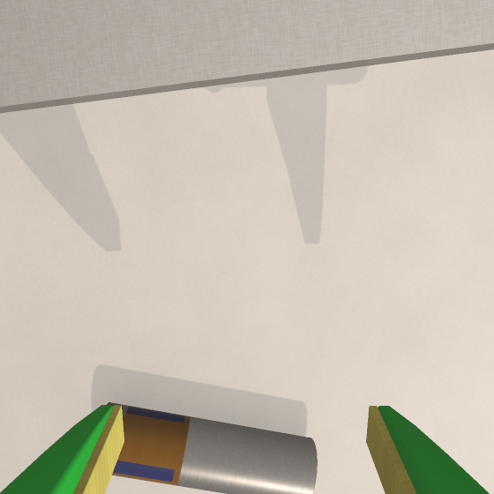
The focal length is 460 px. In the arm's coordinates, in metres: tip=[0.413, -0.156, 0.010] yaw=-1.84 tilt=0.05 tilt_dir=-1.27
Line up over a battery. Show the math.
Battery: pixel (213, 454)
Going straight down, the gripper lands at: (239, 334)
Error right in the picture ≈ -0.008 m
Error up in the picture ≈ -0.031 m
Picture right, in the arm's axes = (cos(yaw), sin(yaw)) = (cos(-1.84), sin(-1.84)) = (-0.266, -0.964)
Picture up, in the arm's axes = (-sin(yaw), cos(yaw)) = (0.964, -0.266)
Move = error right × picture right + error up × picture up = -0.008 × (-0.266, -0.964) + (-0.031) × (0.964, -0.266) = (-0.028, 0.016) m
Target = tip + move = (0.413, -0.156) + (-0.028, 0.016) = (0.385, -0.140) m
Distance to move = √((-0.028)² + 0.016²) = 0.032 m
Lined up before the move (within 0.02 m)? 0.032 ≥ 0.02, so no
